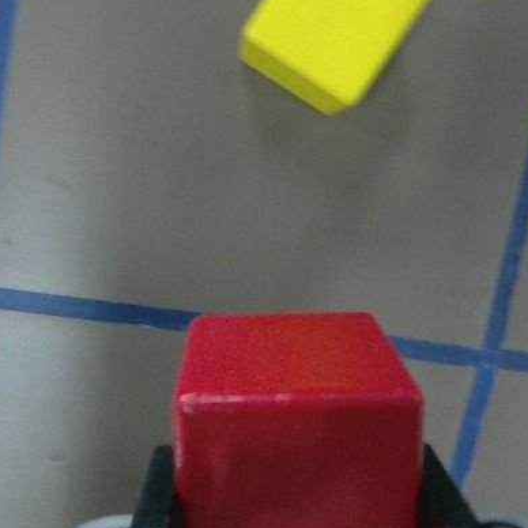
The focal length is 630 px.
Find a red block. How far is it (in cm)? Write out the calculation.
Pixel: (298, 406)
Endpoints: (174, 445), (421, 445)
Span in pixels = 421 − 174 = 247 px
Actual span ≈ 5.0 cm
Depth = focal length × actual span ÷ span in pixels = 630 × 5.0 ÷ 247 = 12.8 cm
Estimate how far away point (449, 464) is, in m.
0.301
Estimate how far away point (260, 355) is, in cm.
14.4
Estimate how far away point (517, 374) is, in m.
0.297
